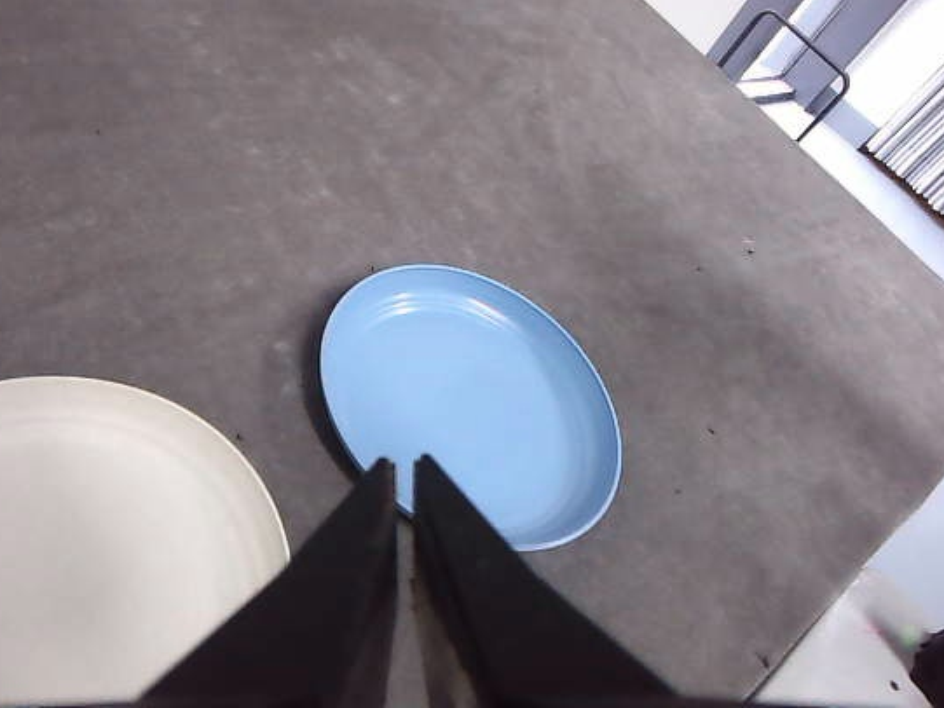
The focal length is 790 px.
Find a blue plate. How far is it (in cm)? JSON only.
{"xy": [440, 363], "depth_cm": 50.8}
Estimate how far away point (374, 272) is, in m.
0.549
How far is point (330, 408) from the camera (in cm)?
43.0
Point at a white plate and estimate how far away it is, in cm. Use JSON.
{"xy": [49, 534], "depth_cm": 35.6}
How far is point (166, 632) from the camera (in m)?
0.347
